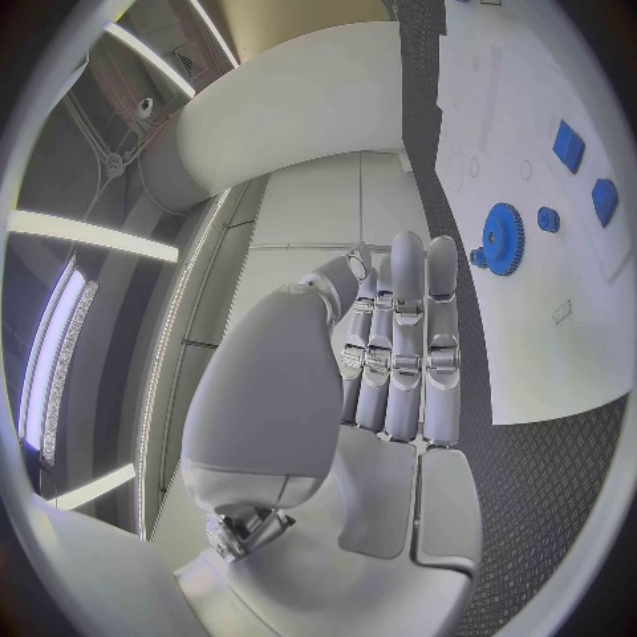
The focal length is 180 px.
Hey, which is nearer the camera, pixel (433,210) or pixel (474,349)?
Pixel (474,349)
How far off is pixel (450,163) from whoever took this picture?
~210mm
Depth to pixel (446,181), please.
~240mm
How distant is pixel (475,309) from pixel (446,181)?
~192mm
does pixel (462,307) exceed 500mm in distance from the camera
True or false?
False
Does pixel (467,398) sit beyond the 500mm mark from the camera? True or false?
False
